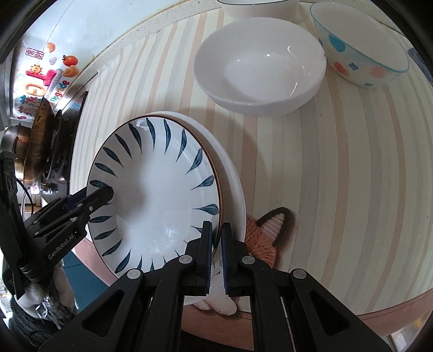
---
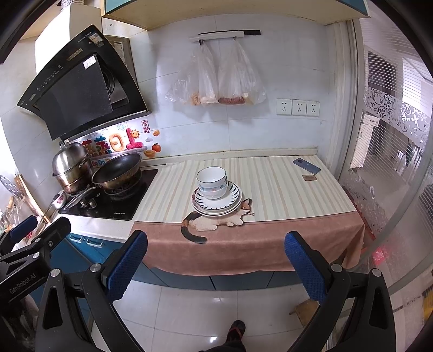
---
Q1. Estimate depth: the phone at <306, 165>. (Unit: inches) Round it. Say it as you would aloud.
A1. thirty-one inches

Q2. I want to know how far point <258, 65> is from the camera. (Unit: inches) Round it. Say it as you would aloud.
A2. twenty-four inches

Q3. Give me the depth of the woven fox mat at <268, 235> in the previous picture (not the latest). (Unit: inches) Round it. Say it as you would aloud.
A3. six inches

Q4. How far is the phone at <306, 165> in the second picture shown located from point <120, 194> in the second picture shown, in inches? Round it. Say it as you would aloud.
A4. thirty-eight inches

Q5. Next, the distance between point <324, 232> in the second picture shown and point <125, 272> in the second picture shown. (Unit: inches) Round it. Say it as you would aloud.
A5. twenty-four inches

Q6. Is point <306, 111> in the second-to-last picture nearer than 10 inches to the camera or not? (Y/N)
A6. Y

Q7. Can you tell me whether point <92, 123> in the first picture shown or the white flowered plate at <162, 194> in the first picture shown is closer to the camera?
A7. the white flowered plate at <162, 194> in the first picture shown

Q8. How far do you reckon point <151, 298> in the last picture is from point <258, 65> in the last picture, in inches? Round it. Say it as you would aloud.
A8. sixty-four inches

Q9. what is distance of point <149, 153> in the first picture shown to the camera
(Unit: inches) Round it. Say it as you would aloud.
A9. six inches

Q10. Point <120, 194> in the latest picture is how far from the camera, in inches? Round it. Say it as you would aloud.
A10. twenty-nine inches

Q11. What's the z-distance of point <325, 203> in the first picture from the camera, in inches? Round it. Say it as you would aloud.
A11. five inches

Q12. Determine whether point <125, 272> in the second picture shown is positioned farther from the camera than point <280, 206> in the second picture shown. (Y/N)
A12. N

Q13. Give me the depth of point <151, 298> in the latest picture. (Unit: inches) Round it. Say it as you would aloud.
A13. thirty-nine inches

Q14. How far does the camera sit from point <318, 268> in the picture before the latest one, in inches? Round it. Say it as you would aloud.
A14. five inches

